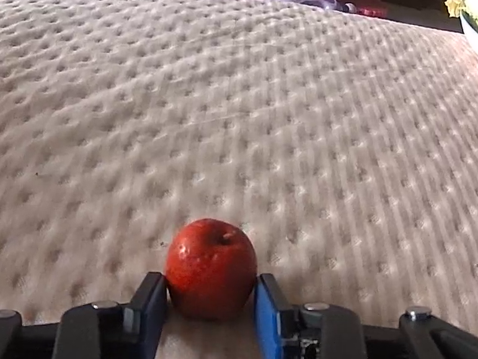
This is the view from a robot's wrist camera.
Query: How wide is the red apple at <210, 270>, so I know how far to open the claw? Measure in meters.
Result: 0.030 m
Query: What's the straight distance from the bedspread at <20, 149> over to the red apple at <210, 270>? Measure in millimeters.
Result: The distance is about 139 mm.
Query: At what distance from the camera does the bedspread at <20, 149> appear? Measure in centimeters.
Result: Approximately 22.9 cm.
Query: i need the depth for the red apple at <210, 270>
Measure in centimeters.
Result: That's 14.2 cm.
